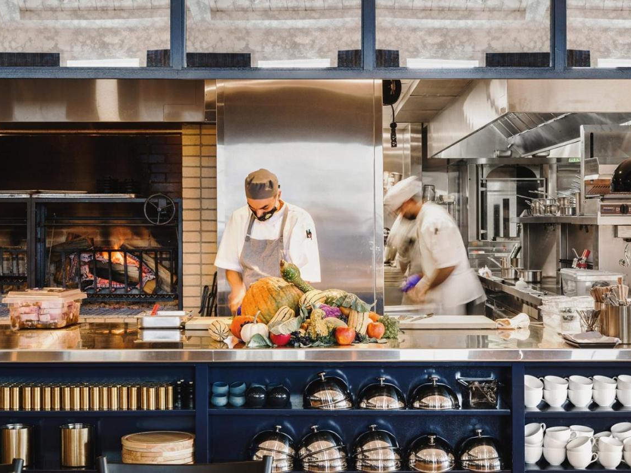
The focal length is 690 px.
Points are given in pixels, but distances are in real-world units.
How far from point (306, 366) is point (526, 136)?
5995mm

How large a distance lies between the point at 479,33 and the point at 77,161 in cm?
402

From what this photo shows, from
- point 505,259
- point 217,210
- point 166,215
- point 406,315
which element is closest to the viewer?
point 406,315

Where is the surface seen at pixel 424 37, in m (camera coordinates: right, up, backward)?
(0.47, 0.86, -2.97)

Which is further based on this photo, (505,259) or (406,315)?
(505,259)

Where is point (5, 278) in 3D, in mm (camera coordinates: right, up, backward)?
(-2602, -354, -5715)

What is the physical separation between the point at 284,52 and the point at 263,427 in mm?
1667

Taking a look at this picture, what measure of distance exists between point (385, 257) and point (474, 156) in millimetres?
1728

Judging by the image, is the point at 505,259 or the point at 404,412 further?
the point at 505,259

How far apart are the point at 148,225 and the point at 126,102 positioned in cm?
106

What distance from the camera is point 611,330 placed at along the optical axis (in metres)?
3.07

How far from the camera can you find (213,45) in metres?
2.96

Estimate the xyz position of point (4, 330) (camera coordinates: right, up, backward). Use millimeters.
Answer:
(-1606, -487, -3507)

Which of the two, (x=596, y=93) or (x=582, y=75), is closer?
(x=582, y=75)

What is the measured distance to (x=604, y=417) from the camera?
3.04m

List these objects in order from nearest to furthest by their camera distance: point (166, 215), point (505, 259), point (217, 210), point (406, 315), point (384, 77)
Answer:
point (384, 77) < point (406, 315) < point (217, 210) < point (166, 215) < point (505, 259)

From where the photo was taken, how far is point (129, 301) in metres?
5.66

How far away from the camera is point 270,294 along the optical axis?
3.14 m

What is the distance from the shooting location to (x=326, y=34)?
9.75 ft

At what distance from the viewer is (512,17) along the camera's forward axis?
3.00 meters

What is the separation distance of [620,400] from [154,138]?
419cm

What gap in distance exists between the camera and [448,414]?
2.99m

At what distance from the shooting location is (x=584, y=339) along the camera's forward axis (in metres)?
2.96
